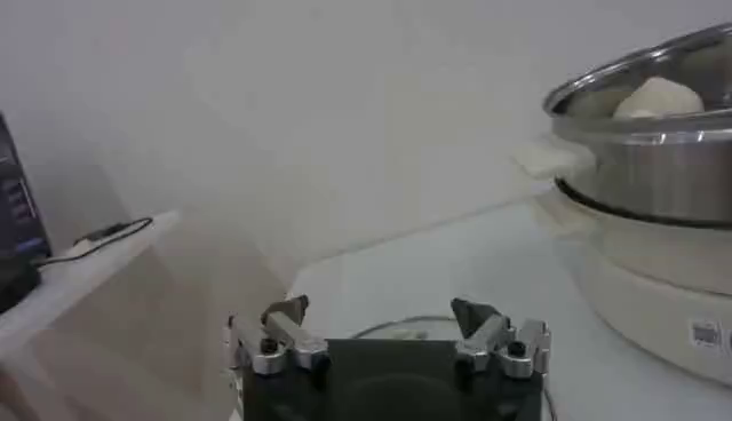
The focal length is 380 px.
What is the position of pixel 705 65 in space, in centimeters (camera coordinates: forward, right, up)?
(38.6, 35.0, 14.9)

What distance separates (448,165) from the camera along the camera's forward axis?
665 millimetres

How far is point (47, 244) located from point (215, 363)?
476mm

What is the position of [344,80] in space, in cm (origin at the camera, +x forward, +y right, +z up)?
(62.6, -3.1, 21.6)

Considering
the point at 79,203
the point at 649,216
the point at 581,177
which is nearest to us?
the point at 649,216

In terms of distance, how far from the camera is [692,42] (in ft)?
1.26

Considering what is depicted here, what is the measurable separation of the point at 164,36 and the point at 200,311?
57.2 centimetres

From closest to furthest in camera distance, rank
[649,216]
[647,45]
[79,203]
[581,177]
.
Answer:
[649,216] < [581,177] < [647,45] < [79,203]

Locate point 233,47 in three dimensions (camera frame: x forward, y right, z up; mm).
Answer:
(622, -215, 270)

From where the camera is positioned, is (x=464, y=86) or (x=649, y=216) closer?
(x=649, y=216)

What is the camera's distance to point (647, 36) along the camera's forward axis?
55.2cm

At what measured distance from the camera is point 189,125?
68.2 centimetres

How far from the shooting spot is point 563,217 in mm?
328

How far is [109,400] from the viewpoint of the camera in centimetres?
101.1

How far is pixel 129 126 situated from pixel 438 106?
56.2cm

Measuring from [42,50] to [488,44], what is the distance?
758 millimetres

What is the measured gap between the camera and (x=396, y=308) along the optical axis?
533mm

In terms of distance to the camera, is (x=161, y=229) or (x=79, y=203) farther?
(x=79, y=203)

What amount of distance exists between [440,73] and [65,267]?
619 mm

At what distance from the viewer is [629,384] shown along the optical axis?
0.32 meters

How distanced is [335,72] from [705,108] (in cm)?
47.7

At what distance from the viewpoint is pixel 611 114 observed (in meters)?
0.40
